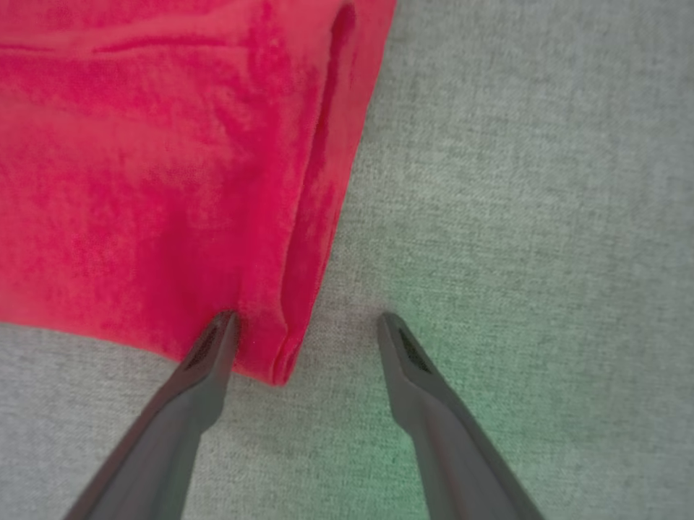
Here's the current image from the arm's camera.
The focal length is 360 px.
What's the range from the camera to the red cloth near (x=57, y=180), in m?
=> 0.083
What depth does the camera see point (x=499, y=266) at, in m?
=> 0.107
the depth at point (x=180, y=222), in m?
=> 0.088
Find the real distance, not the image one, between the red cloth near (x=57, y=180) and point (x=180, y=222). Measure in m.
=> 0.034
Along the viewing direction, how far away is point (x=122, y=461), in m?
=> 0.056
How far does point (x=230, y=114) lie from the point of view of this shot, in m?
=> 0.087
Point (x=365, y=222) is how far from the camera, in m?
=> 0.100
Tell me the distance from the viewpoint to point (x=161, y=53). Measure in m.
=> 0.083
